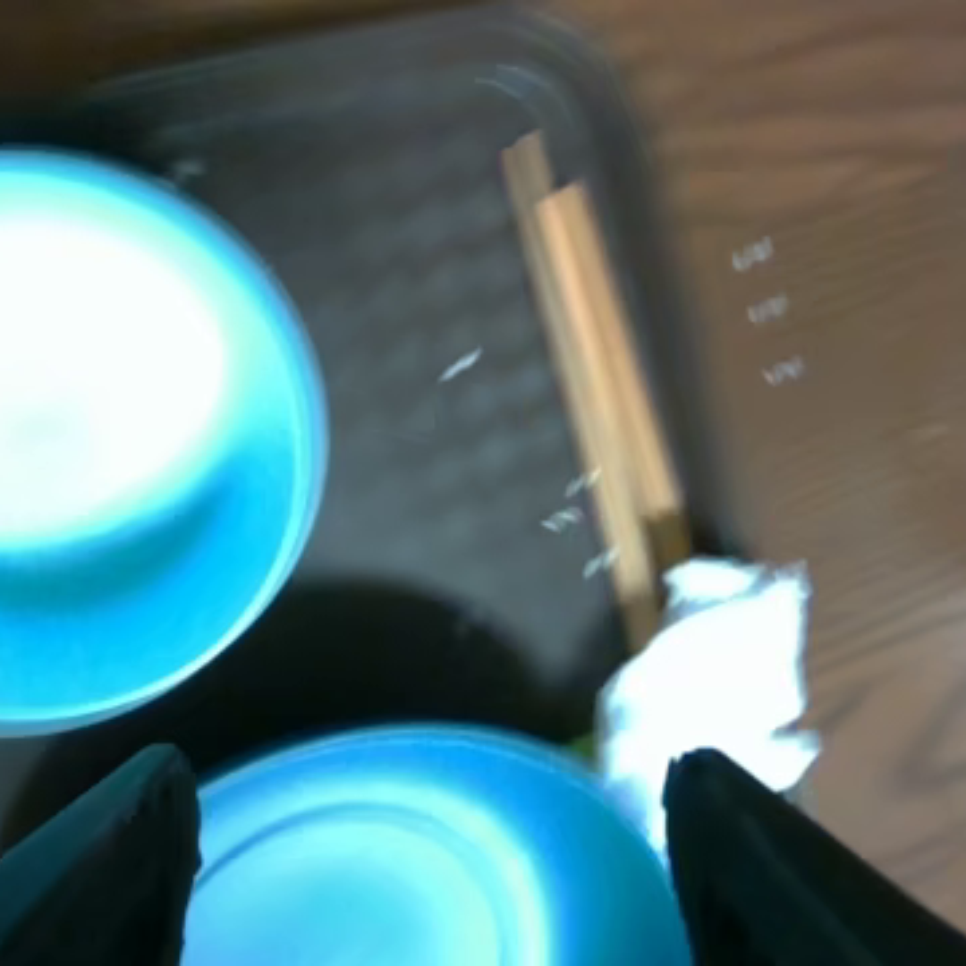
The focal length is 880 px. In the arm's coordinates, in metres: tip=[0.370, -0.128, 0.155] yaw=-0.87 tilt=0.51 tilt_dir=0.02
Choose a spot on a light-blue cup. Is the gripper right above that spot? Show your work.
Light-blue cup: pixel (6, 398)
Going straight down, the gripper lands at: (269, 595)
Offset right in the picture ~ -0.060 m
Offset up in the picture ~ 0.045 m
Picture right, in the arm's axes = (cos(yaw), sin(yaw)) = (cos(-0.87), sin(-0.87)) = (0.645, -0.764)
Picture up, in the arm's axes = (-sin(yaw), cos(yaw)) = (0.764, 0.645)
Move = offset right * picture right + offset up * picture up = -0.060 * (0.645, -0.764) + 0.045 * (0.764, 0.645) = (-0.004, 0.075) m
New position = tip + move = (0.370, -0.128) + (-0.004, 0.075) = (0.366, -0.053) m
Distance to move = sqrt((-0.004)**2 + 0.075**2) = 0.075 m
Lined up (within 0.02 m)? 0.075 >= 0.02, so no
